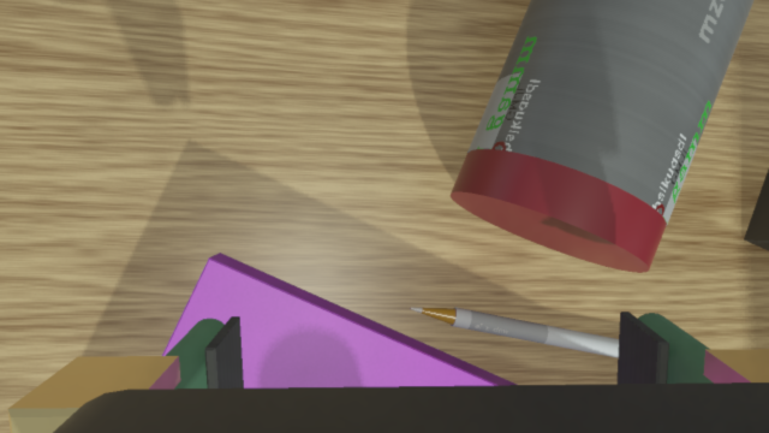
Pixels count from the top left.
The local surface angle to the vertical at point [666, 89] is 85 degrees.
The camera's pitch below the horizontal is 81 degrees.
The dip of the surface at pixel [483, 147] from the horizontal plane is 77 degrees.
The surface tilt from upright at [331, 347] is 90 degrees.
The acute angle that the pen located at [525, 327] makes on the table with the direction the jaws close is 13 degrees.
